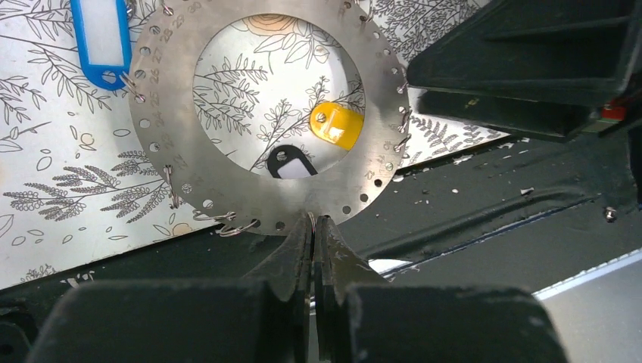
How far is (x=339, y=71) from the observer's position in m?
0.19

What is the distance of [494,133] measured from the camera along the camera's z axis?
0.22 metres

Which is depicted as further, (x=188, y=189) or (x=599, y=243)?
(x=599, y=243)

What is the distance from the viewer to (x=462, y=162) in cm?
21.8

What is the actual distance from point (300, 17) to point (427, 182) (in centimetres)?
12.6

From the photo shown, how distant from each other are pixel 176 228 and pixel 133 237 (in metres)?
0.02

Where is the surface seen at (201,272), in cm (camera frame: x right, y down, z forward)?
(-7.0, 5.1, 18.7)

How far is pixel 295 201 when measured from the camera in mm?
180

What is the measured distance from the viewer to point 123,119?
0.549 feet

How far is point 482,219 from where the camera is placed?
0.23 m

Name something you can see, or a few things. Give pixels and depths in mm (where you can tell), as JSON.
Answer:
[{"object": "black key", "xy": [291, 162], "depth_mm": 190}, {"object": "blue key", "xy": [102, 38], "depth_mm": 154}, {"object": "yellow key", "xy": [337, 125], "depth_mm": 190}, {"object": "keyring", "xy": [170, 113]}]

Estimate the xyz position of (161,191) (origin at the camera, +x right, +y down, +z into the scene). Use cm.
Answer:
(-8.8, 0.4, 17.7)

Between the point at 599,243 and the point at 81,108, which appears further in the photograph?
the point at 599,243

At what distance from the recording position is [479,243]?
22.9 cm

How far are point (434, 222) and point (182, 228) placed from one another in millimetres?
159

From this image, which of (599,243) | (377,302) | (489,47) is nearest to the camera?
(377,302)

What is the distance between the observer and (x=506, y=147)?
22.4cm

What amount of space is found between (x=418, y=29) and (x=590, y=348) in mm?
297
